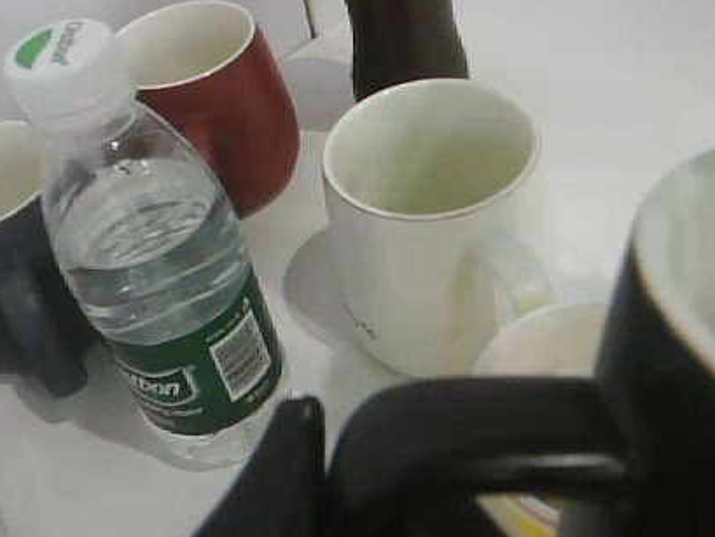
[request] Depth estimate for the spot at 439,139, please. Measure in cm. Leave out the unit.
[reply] 34.7
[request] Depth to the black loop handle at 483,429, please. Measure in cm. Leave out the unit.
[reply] 8.9
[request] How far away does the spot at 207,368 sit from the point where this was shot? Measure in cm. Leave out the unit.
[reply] 28.8
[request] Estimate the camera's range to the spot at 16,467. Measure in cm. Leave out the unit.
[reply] 34.7
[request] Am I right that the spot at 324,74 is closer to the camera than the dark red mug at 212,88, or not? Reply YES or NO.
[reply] NO
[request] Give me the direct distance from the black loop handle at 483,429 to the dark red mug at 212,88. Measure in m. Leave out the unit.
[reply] 0.319
